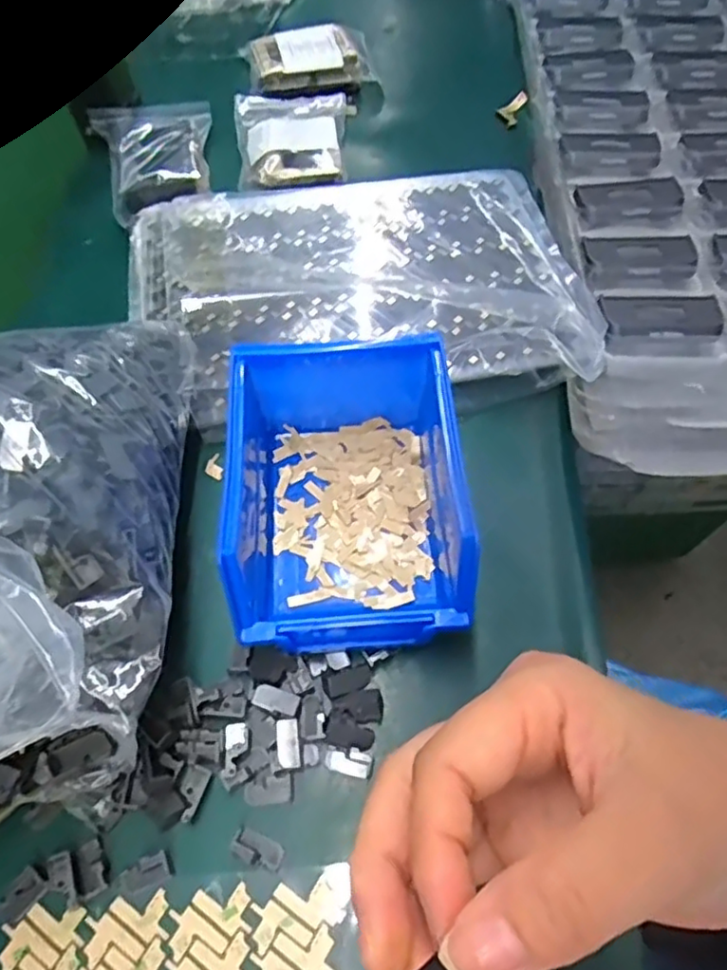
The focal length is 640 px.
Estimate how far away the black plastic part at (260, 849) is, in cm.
26.8
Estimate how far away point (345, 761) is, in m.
0.279
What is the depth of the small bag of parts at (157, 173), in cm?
47.0
